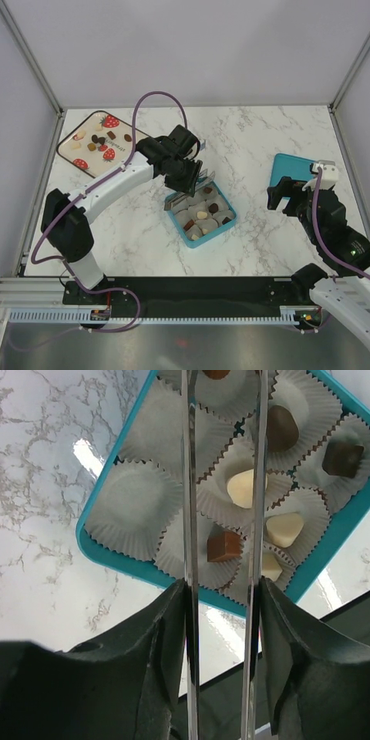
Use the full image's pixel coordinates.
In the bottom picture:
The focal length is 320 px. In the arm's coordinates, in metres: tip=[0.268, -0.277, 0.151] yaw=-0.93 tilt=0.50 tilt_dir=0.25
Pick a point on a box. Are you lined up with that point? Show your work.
Box: at (368, 485)
Where the gripper would land: (222, 584)
Error right in the image ≈ 0.141 m
Error up in the image ≈ 0.015 m
Image right, in the arm's axes = (cos(yaw), sin(yaw)) = (cos(-0.93), sin(-0.93)) = (0.598, -0.802)
Image up, in the arm's axes = (-sin(yaw), cos(yaw)) = (0.802, 0.598)
Move = error right · image right + error up · image up = 0.141 · (0.598, -0.802) + 0.015 · (0.802, 0.598) = (0.096, -0.104) m
New position = tip + move = (0.268, -0.277) + (0.096, -0.104) = (0.364, -0.381) m
Length of the move = √(0.096² + (-0.104)²) = 0.142 m
Lined up (within 0.02 m)? 0.142 ≥ 0.02, so no
